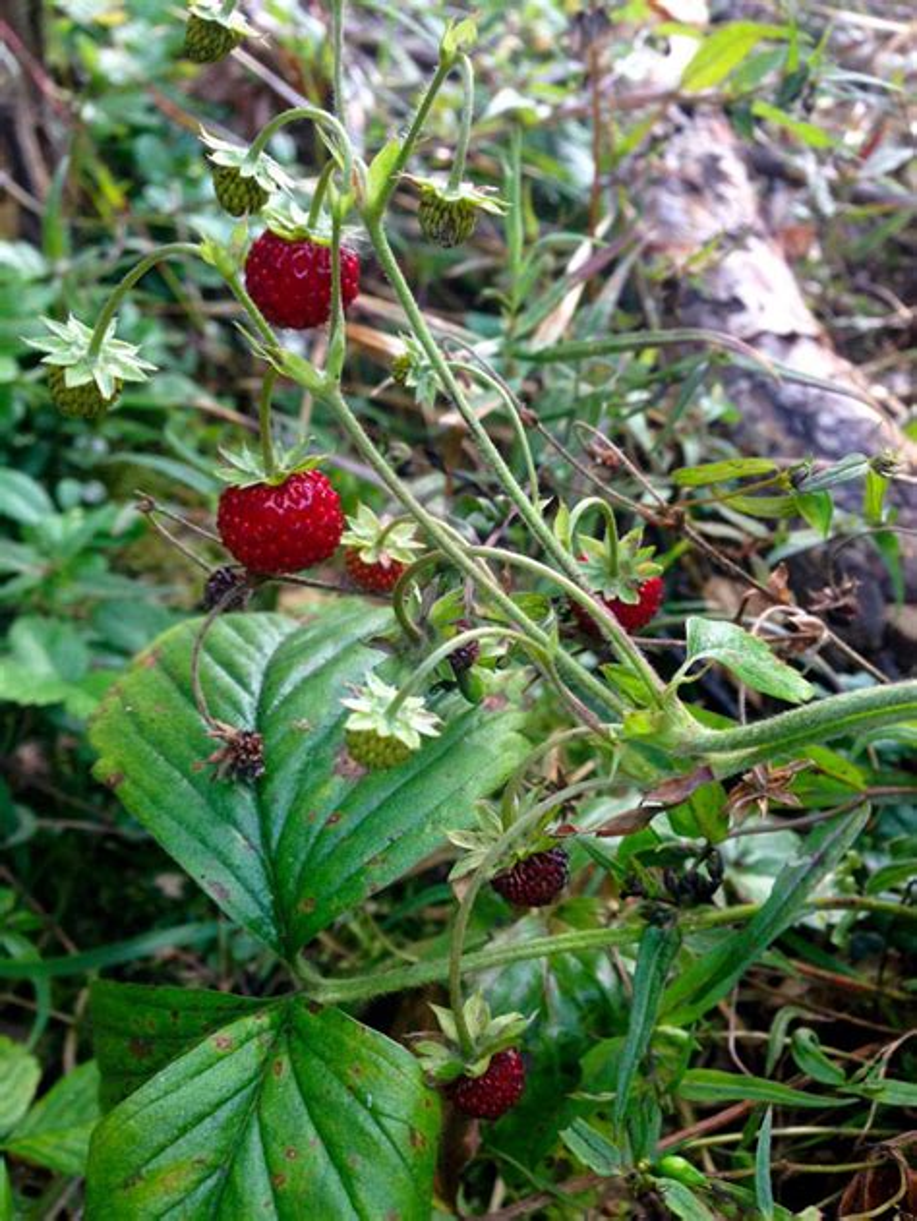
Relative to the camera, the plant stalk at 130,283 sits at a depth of 18 centimetres.
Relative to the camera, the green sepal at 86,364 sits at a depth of 19 centimetres.
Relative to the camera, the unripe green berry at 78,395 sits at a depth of 19 centimetres.
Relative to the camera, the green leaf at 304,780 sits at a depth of 22 centimetres.
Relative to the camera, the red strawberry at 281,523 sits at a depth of 20 centimetres.
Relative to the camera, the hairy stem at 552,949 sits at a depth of 20 centimetres.
